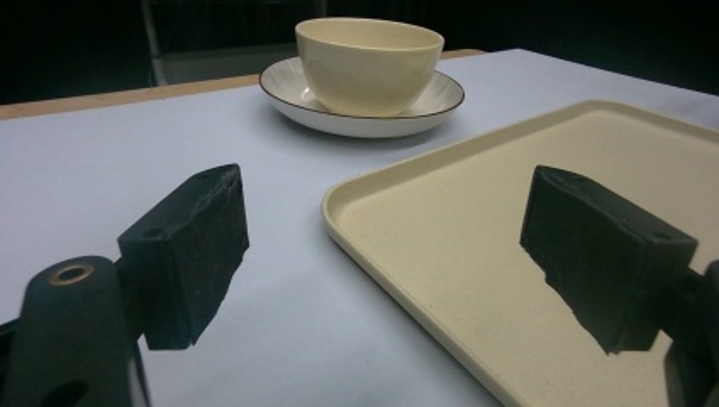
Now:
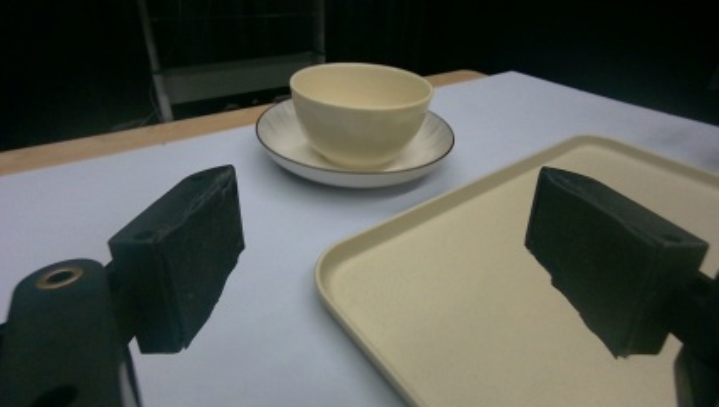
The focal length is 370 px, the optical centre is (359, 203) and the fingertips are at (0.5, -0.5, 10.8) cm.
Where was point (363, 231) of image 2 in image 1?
[371, 172]
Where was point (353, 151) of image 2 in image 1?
[361, 100]
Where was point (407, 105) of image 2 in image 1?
[417, 49]
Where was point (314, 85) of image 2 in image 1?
[320, 32]
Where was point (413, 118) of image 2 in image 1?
[423, 66]
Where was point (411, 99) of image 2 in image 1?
[420, 44]
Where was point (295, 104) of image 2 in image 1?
[300, 54]
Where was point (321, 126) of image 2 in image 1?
[327, 72]
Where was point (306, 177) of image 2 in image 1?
[311, 126]
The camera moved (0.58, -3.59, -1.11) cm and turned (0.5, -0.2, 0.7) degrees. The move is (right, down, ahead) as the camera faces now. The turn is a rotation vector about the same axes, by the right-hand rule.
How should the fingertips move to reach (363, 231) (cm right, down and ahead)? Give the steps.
Match in image 1: (371, 172)
Lens distortion: small
Corrected for the turn = (371, 172) rotated by (-0.5, 0.2, -0.7) degrees = (372, 175)
Parallax in y = 175 − 231 = -56 px
Pixels from centre = 175 − 203 = -28 px
Depth = (focal length × move down − pixels from centre × move ahead) ÷ parallax = (370 × (-3.59) − (-28) × (-1.11)) ÷ (-56) = (-1328.3 − 31.08) ÷ (-56) = -1359.38 ÷ (-56) = 24.3 cm
Right of the camera = (x − centre x) × depth ÷ focal length = (363 − 359) × 24.3 ÷ 370 = 0.3 cm
Down from the camera = (y − centre y) × depth ÷ focal length = (231 − 203) × 24.3 ÷ 370 = 1.8 cm
From the fingertips = (right, down, depth) − fingertips = (0.3, 1.8, 24.3) − (0.5, -0.5, 10.8) = (-0.2, 2.3, 13.5) cm
Would closing now pinch that exact spot? no
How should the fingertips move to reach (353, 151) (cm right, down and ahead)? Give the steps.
Match in image 1: (361, 100)
Lens distortion: small
Corrected for the turn = (361, 100) rotated by (-0.5, 0.2, -0.7) degrees = (361, 103)
Parallax in y = 103 − 151 = -48 px
Pixels from centre = 103 − 203 = -100 px
Depth = (focal length × move down − pixels from centre × move ahead) ÷ parallax = (370 × (-3.59) − (-100) × (-1.11)) ÷ (-48) = (-1328.3 − 111) ÷ (-48) = -1439.3 ÷ (-48) = 30.0 cm
Right of the camera = (x − centre x) × depth ÷ focal length = (353 − 359) × 30.0 ÷ 370 = -0.5 cm
Down from the camera = (y − centre y) × depth ÷ focal length = (151 − 203) × 30.0 ÷ 370 = -4.2 cm
From the fingertips = (right, down, depth) − fingertips = (-0.5, -4.2, 30.0) − (0.5, -0.5, 10.8) = (-1.0, -3.7, 19.2) cm
Would closing now pinch that exact spot? no
